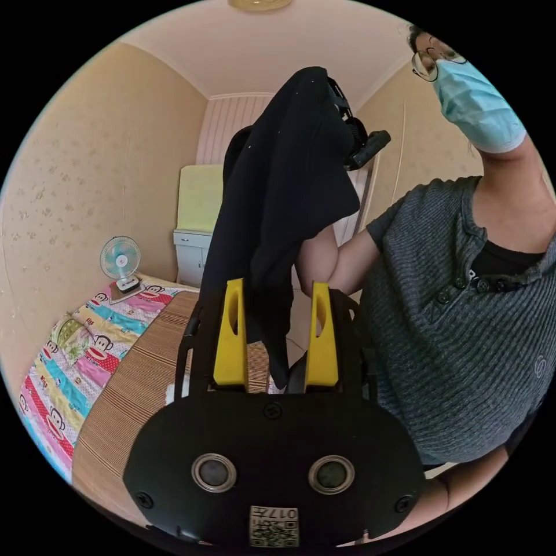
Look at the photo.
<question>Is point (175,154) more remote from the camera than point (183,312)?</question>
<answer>yep</answer>
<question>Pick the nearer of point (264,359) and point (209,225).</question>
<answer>point (264,359)</answer>
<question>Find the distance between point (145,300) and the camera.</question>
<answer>1141 mm</answer>
